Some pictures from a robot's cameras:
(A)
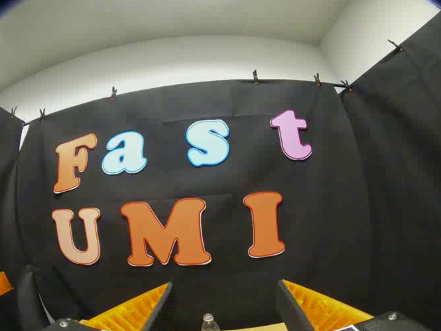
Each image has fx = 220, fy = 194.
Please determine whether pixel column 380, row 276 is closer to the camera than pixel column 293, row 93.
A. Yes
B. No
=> A.
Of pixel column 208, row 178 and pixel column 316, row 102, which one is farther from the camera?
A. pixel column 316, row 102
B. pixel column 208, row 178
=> A.
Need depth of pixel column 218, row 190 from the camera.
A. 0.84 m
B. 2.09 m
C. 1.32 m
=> A.
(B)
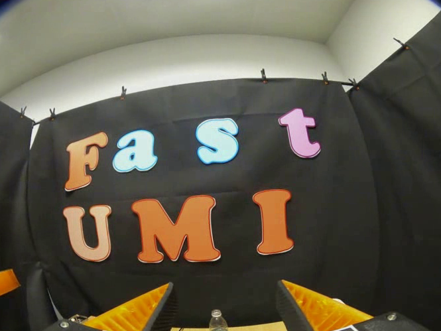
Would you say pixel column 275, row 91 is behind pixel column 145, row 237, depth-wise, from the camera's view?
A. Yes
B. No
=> A.
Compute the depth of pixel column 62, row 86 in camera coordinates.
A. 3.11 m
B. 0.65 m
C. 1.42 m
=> C.
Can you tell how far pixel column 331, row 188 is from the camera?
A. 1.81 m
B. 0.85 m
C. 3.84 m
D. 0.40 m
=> B.
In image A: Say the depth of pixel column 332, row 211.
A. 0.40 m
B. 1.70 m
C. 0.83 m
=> C.
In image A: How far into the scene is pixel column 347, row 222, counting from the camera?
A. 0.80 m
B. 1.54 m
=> A.
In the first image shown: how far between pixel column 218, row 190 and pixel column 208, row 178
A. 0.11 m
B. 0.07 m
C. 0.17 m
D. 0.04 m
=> B.
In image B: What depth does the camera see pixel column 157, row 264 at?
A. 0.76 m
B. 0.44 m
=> A.
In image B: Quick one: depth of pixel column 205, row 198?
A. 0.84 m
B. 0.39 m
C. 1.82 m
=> A.
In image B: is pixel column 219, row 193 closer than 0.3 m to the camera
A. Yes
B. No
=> B.
